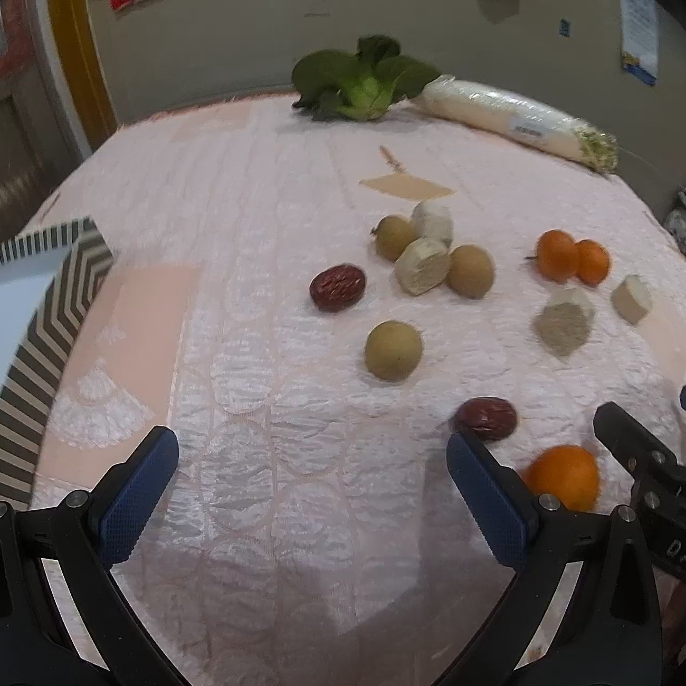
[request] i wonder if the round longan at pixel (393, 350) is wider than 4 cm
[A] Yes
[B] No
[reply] B
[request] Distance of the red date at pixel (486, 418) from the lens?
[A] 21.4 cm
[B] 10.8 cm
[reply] B
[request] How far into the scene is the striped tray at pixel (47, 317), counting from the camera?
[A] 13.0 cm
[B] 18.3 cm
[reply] A
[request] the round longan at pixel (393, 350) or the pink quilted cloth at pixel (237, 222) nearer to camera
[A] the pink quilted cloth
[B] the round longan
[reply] B
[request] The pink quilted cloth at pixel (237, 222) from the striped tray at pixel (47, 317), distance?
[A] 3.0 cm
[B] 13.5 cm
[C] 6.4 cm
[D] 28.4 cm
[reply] B
